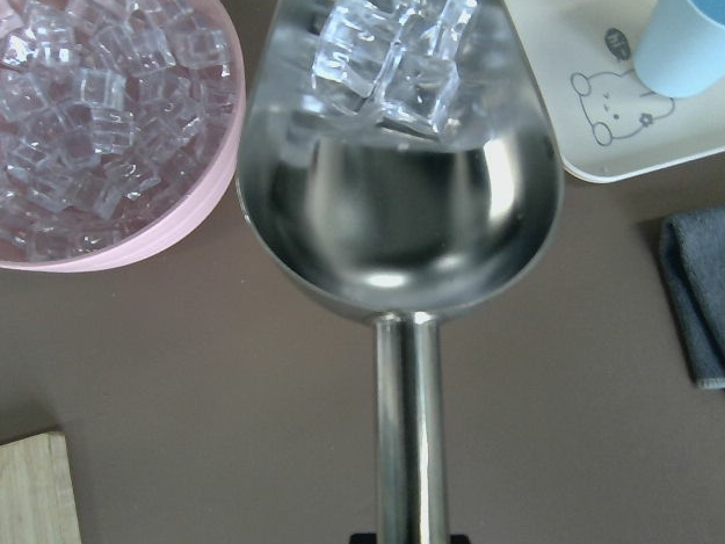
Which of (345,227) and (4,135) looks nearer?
(345,227)

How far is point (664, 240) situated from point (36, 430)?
42.0cm

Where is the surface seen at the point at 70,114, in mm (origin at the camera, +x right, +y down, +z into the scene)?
(-179, -97, 329)

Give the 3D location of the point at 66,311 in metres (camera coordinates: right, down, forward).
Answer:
(-0.197, 0.026, 0.357)

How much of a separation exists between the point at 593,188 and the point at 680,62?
0.303 feet

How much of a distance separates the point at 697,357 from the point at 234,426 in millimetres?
290

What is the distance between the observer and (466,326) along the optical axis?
13.56 inches

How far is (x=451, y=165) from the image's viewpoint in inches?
5.30

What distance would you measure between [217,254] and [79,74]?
13.7cm

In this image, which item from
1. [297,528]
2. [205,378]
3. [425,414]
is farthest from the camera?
[205,378]

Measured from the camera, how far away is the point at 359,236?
13.2 cm

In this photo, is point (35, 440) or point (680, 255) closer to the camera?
point (35, 440)

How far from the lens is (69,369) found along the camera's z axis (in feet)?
1.14

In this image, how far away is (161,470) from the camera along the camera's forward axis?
0.33 m

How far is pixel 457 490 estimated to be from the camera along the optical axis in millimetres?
321

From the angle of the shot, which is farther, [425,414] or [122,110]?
[122,110]

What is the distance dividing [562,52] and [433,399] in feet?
1.19

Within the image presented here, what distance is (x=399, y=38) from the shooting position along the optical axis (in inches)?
5.45

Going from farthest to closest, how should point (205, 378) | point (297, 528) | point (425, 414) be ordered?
point (205, 378) → point (297, 528) → point (425, 414)

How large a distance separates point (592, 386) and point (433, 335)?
263 millimetres

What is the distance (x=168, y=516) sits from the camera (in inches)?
12.72

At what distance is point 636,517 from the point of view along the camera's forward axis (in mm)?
314

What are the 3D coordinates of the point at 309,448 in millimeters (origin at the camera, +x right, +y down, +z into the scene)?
(-33, 109, 330)
